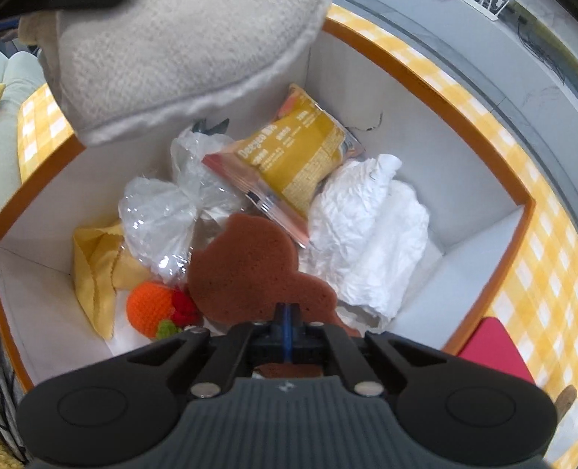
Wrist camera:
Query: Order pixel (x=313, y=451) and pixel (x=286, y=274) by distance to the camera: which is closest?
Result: pixel (x=313, y=451)
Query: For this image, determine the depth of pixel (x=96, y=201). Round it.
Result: 7 in
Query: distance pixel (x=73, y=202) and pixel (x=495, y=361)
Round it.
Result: 11 in
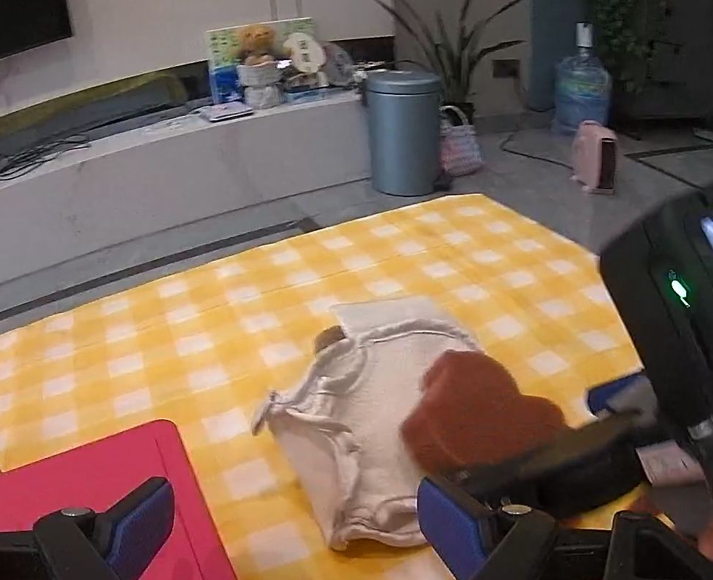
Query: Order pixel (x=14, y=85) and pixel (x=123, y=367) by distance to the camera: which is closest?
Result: pixel (x=123, y=367)
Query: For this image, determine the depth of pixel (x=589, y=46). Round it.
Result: 91 in
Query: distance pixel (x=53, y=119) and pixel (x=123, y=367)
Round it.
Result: 60 in
